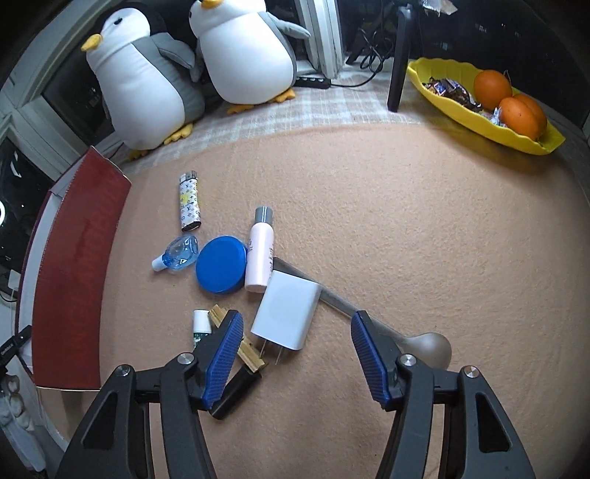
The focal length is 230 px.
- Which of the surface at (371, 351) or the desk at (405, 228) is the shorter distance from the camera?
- The surface at (371, 351) is the nearer one.
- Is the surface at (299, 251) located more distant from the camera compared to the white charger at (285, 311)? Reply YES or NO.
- YES
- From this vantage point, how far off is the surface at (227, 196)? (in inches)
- Roughly 8.8 inches.
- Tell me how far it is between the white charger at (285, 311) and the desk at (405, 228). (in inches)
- About 4.7 inches.
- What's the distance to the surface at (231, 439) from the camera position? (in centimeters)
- I'd estimate 13.6 centimeters.
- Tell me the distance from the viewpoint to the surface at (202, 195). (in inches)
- It's 9.2 inches away.
